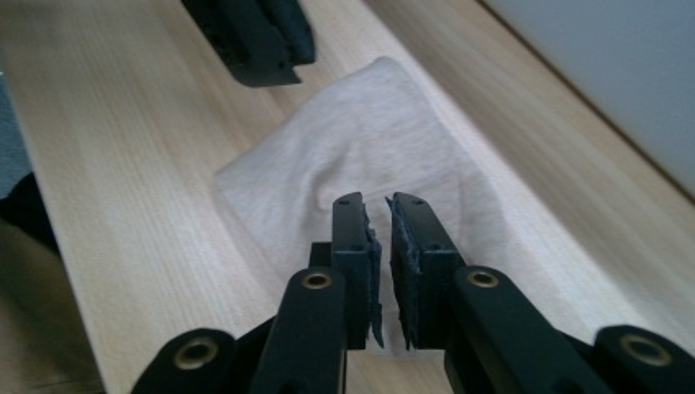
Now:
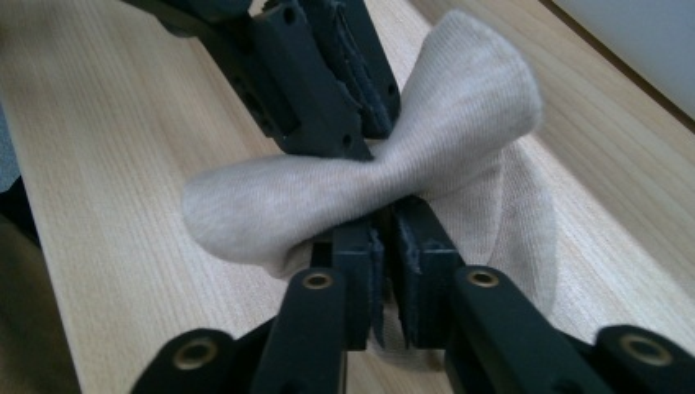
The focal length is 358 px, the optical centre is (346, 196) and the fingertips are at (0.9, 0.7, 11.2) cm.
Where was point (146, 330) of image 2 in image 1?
[159, 330]
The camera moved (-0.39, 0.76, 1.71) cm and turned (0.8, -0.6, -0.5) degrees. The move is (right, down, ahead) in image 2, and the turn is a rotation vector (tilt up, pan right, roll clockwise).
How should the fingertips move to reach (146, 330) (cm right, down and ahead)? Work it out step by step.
Match in image 1: (159, 330)
Lens distortion: small
With the camera's turn undone = (159, 330) rotated by (-0.8, 0.6, 0.5) degrees = (162, 333)
Shift in x = 162 - 146 = 16 px
Pixels from centre = 162 - 346 = -184 px
Depth = (focal length * move right - pixels from centre * move ahead) / shift = (358 * (-0.39) - (-184) * 1.71) / 16 = (-139.62 - (-314.64)) / 16 = 175.02 / 16 = 10.9 cm
Right of the camera = (x - centre x) * depth / focal length = (146 - 346) * 10.9 / 358 = -6.1 cm
Down from the camera = (y - centre y) * depth / focal length = (330 - 196) * 10.9 / 358 = 4.1 cm
From the fingertips = (right, down, depth) - fingertips = (-6.1, 4.1, 10.9) - (0.9, 0.7, 11.2) = (-7.0, 3.4, -0.3) cm
Between the fingers? no
